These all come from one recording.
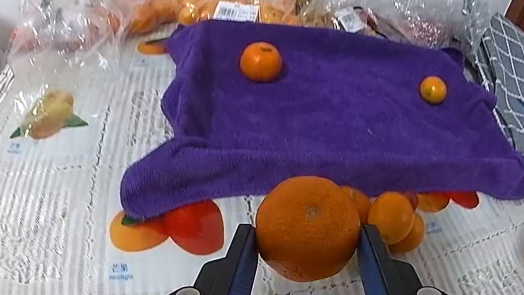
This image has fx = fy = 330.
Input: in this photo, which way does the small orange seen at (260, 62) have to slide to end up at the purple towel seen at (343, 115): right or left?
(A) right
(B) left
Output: (A) right
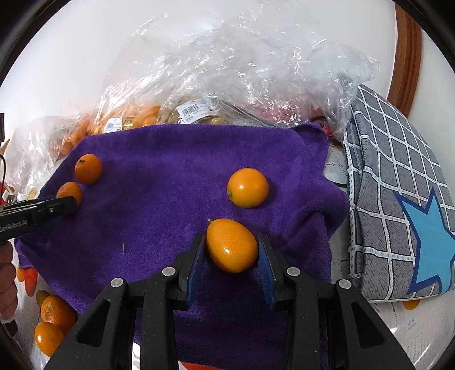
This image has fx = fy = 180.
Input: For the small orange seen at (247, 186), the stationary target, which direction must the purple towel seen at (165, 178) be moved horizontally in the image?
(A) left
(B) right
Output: (B) right
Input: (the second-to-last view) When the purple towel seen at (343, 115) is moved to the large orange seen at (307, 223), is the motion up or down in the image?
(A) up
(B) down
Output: (B) down
